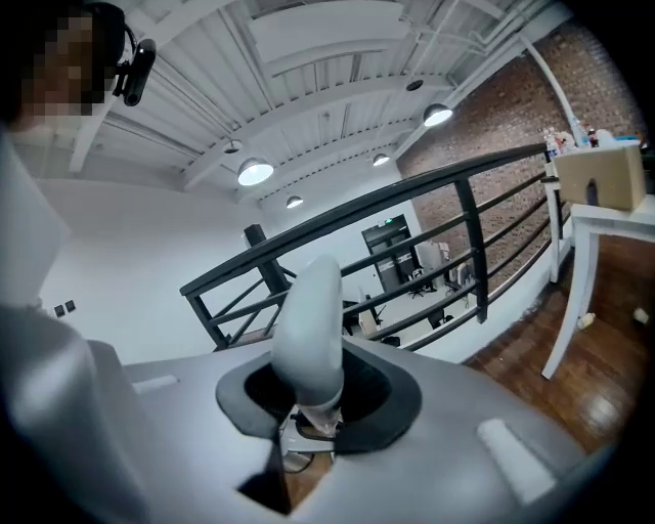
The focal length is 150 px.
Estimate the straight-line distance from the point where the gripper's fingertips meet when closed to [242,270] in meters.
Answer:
0.588

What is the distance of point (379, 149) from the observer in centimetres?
497.0

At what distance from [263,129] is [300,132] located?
1.146 meters

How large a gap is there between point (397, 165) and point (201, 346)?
24.728ft

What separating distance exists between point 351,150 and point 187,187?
470.7 centimetres

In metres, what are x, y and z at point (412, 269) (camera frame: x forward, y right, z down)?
(6.092, 3.814, 0.508)

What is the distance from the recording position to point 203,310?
2.159ft

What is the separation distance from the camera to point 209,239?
2468 millimetres

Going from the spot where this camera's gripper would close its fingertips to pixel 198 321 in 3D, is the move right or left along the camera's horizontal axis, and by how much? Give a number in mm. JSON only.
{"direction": "left", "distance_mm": 1724}

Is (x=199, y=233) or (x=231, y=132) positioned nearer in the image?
(x=231, y=132)

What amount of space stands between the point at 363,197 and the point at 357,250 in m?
5.436

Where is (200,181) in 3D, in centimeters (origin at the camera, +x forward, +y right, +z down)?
(249.2, -255.2, -157.2)

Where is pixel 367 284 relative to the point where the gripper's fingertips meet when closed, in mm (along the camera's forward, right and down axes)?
(5983, 1787, 1008)

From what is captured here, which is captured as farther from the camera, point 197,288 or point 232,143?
point 232,143

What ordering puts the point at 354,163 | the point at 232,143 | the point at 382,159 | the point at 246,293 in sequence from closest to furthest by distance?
the point at 246,293 → the point at 232,143 → the point at 382,159 → the point at 354,163

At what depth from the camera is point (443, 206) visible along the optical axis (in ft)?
12.824

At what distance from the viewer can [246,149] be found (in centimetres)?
243.8

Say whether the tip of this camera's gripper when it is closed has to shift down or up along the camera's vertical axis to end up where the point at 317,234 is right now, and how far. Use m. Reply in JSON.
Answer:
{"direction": "up", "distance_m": 0.136}

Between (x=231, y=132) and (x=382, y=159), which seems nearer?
(x=231, y=132)

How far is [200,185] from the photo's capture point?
8.133 feet

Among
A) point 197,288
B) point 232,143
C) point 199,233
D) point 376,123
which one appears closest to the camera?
point 197,288

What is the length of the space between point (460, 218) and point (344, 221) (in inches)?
20.64

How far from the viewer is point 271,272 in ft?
5.471

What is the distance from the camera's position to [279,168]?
3670mm

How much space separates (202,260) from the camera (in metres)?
2.171

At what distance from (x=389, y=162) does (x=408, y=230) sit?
2832mm

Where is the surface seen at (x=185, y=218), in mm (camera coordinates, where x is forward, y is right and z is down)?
(2006, -2276, -649)
